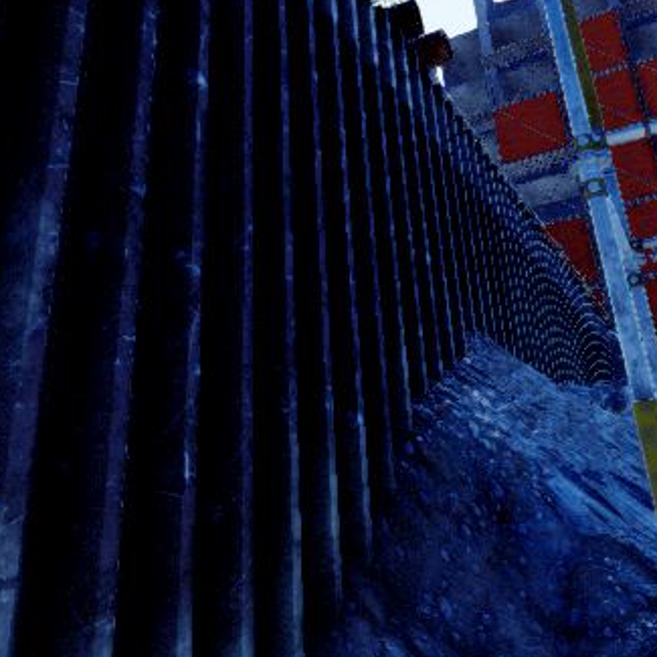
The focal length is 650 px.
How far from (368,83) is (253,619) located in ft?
17.8

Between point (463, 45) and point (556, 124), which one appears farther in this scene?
point (463, 45)

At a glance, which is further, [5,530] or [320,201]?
[320,201]

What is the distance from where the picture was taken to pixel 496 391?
7.41 metres

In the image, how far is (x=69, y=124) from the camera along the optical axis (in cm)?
304

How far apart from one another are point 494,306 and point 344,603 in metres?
6.26

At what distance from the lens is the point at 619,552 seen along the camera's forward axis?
5.25 meters

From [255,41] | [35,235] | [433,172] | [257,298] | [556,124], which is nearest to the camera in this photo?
[35,235]

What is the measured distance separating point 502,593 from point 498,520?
68cm

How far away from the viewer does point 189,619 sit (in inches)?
131

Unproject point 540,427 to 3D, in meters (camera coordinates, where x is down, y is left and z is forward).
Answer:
(0.97, -2.22, 6.98)

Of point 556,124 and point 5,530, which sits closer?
point 5,530

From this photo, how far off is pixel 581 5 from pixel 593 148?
44854 millimetres

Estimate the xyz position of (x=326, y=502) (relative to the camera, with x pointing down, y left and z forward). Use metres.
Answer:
(1.14, 0.01, 4.65)

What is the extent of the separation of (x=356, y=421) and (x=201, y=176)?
233 cm

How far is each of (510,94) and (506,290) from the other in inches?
1427

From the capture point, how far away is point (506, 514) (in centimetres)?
566

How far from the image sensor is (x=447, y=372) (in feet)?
24.0

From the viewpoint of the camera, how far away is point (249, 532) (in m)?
3.83

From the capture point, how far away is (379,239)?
6483mm

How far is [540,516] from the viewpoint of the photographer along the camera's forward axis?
559cm

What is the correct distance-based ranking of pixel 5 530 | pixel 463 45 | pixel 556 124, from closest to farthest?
1. pixel 5 530
2. pixel 556 124
3. pixel 463 45

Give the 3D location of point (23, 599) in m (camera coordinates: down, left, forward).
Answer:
(1.03, 1.20, 2.74)
